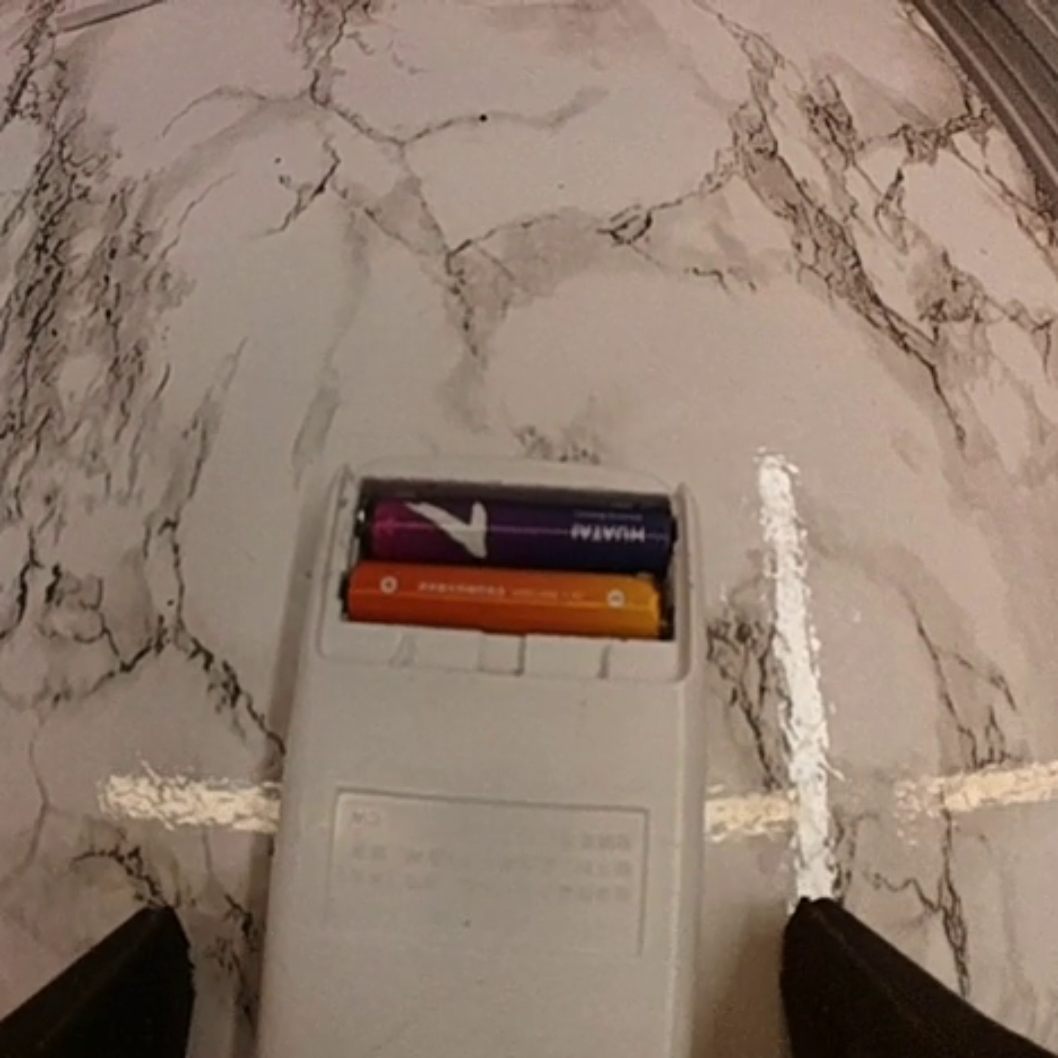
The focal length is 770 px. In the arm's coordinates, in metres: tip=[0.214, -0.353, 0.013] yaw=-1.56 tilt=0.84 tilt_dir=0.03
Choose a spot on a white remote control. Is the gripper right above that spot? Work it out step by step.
White remote control: at (487, 837)
Going straight down, the gripper lands at: (485, 956)
Offset right in the image ~ 0.001 m
Offset up in the image ~ 0.016 m
Image right, in the arm's axes = (cos(yaw), sin(yaw)) = (cos(-1.56), sin(-1.56)) = (0.011, -1.000)
Image up, in the arm's axes = (-sin(yaw), cos(yaw)) = (1.000, 0.011)
Move = offset right * image right + offset up * image up = 0.001 * (0.011, -1.000) + 0.016 * (1.000, 0.011) = (0.016, -0.001) m
Target = tip + move = (0.214, -0.353) + (0.016, -0.001) = (0.230, -0.354) m
Distance to move = sqrt(0.016**2 + (-0.001)**2) = 0.016 m
Lined up (within 0.02 m)? 0.016 < 0.02, so yes
